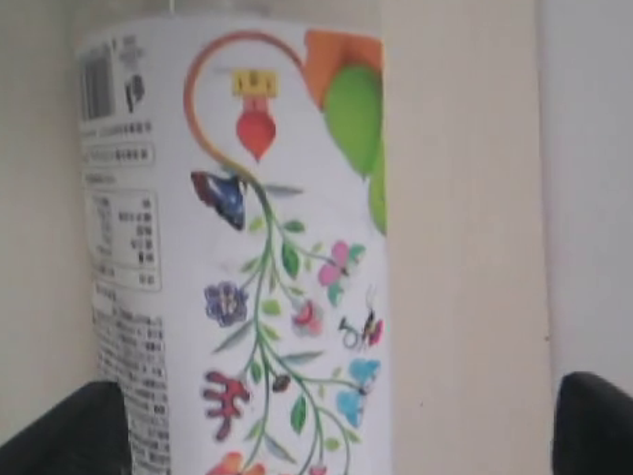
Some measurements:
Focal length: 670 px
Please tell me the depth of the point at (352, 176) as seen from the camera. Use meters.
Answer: about 0.145 m
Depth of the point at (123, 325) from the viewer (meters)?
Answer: about 0.140 m
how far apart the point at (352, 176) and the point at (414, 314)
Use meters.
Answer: about 0.104 m
